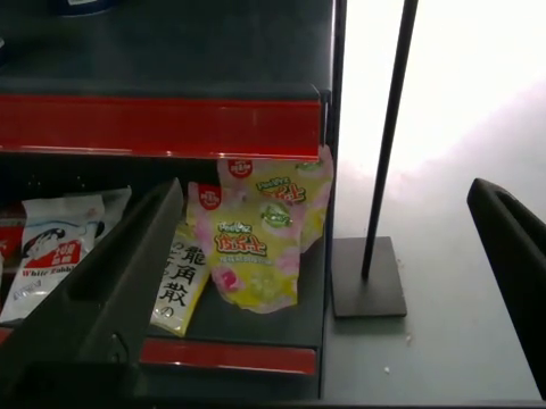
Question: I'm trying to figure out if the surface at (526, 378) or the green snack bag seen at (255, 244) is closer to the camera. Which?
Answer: The green snack bag seen at (255, 244)

